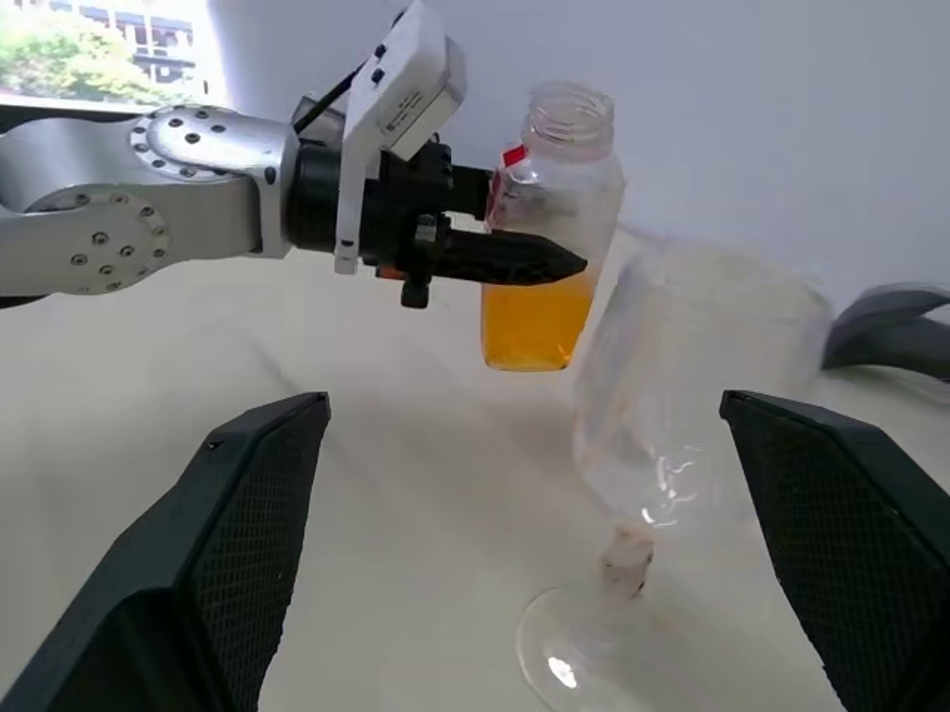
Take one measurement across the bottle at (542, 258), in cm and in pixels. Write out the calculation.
Real span ≈ 15.5 cm
Endpoints: (518, 370), (581, 86)
Span in pixels = √((581 − 518)² + (370 − 86)²) = 291 px
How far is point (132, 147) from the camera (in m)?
0.245
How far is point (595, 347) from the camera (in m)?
0.189
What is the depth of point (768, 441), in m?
0.090
